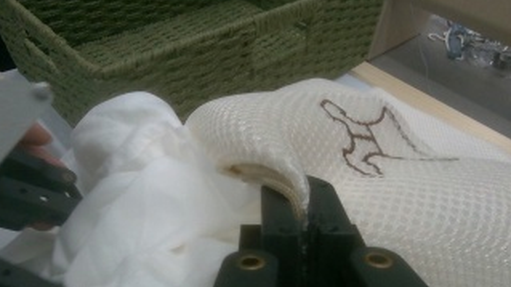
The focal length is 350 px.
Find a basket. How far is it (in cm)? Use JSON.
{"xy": [197, 45], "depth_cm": 27.1}
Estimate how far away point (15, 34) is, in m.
0.340
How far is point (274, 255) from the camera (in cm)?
7.8
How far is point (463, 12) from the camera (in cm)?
139.2
